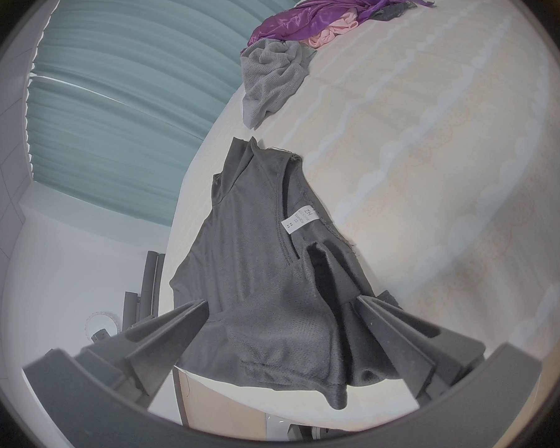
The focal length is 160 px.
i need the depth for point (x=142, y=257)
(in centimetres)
Approx. 186.8 centimetres
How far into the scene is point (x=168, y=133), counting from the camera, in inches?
Approx. 50.2 inches
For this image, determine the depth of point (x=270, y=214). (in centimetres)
Approx. 19.6 centimetres
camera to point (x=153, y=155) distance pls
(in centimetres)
Approx. 141.1 centimetres
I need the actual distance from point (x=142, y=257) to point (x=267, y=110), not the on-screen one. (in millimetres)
Approx. 2619 millimetres
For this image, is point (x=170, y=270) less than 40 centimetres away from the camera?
No
